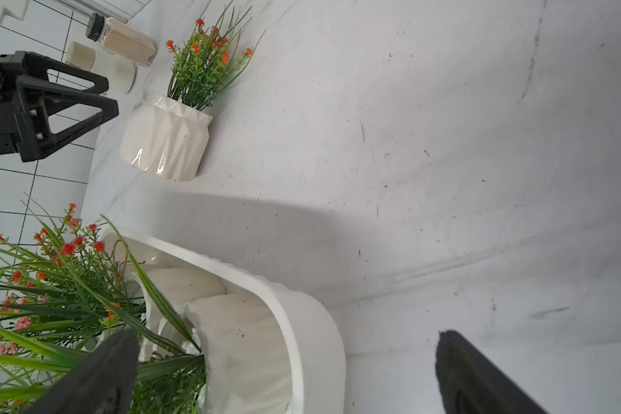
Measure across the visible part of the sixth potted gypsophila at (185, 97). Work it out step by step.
Real span ≈ 24.7 cm
Edges: (150, 172), (230, 3)
Span in pixels = √((230 − 150)² + (172 − 3)²) = 187 px
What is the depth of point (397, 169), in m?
0.22
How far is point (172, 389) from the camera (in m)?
0.18
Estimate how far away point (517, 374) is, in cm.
15.8
